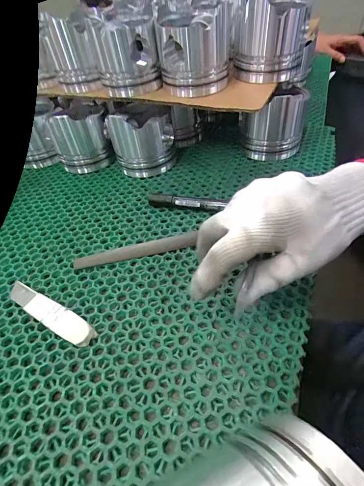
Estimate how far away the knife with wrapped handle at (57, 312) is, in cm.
26.7
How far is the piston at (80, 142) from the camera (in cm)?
46.9
